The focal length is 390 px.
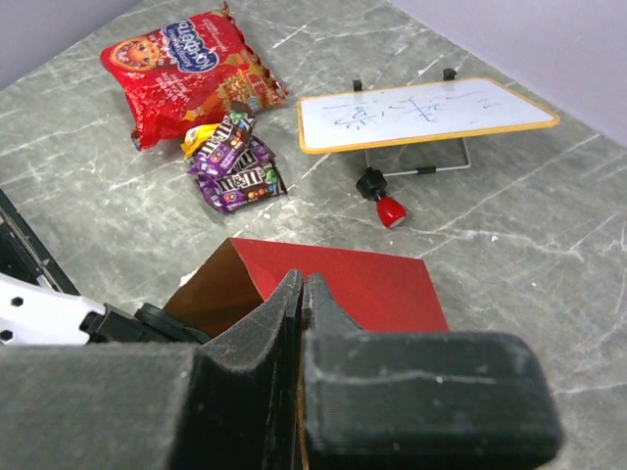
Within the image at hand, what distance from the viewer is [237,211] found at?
552 millimetres

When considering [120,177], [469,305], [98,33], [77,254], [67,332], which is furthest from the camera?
[98,33]

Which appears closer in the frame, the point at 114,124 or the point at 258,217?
the point at 258,217

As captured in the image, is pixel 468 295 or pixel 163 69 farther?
pixel 163 69

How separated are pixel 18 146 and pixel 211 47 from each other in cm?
35.1

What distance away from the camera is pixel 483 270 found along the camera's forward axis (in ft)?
1.667

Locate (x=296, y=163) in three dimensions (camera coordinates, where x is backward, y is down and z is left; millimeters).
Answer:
(-580, -104, 37)

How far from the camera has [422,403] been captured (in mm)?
36

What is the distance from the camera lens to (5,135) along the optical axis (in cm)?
62.1

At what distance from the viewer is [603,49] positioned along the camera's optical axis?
0.511m

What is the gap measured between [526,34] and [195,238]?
22.63 inches

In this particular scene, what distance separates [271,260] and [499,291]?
36.2cm

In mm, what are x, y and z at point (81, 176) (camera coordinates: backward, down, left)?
(-585, -85, 367)

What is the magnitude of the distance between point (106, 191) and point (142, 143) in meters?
0.098

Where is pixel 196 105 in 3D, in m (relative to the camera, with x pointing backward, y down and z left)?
(-0.558, -0.185, 0.181)

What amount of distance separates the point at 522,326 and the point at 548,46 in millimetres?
409

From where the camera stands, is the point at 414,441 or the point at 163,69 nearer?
the point at 414,441

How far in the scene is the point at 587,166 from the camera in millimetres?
562

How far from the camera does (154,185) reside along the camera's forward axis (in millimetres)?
574

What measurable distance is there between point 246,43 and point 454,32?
14.24 inches

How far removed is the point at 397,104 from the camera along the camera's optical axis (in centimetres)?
52.6

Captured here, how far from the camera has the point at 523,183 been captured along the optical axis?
21.86 inches

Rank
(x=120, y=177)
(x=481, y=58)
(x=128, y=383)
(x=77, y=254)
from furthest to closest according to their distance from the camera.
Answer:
(x=481, y=58) → (x=120, y=177) → (x=77, y=254) → (x=128, y=383)
